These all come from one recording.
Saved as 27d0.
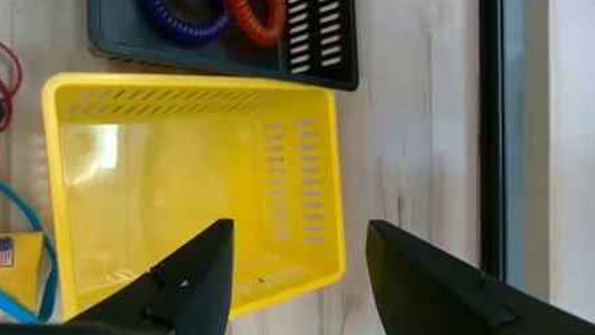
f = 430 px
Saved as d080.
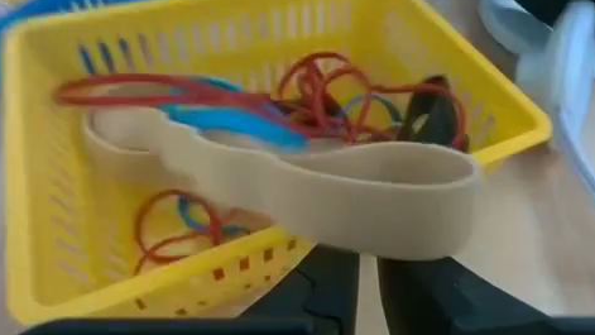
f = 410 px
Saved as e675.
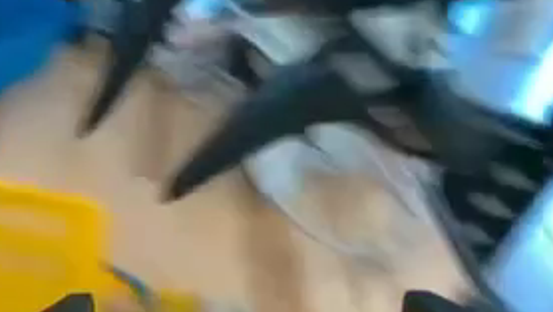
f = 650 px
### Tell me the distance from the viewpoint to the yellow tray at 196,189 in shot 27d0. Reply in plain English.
Roughly 9.9 in from the viewpoint.

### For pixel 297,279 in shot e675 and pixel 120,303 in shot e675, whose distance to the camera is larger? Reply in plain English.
Pixel 297,279 in shot e675 is further away.

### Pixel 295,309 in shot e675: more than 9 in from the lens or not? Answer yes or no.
Yes.

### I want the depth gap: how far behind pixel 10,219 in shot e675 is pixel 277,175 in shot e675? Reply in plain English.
6.6 in.

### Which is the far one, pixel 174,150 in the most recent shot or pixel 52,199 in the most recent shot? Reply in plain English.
Farther: pixel 174,150 in the most recent shot

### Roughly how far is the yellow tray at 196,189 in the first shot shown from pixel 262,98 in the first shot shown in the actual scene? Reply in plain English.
My estimate is 2.6 in.

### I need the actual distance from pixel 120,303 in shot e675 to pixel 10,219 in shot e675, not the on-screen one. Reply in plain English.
Roughly 2.8 in in a straight line.

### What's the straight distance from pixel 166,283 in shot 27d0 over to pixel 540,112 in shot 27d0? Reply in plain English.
Just about 8.6 in.

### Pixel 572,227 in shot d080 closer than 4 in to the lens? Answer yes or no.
No.

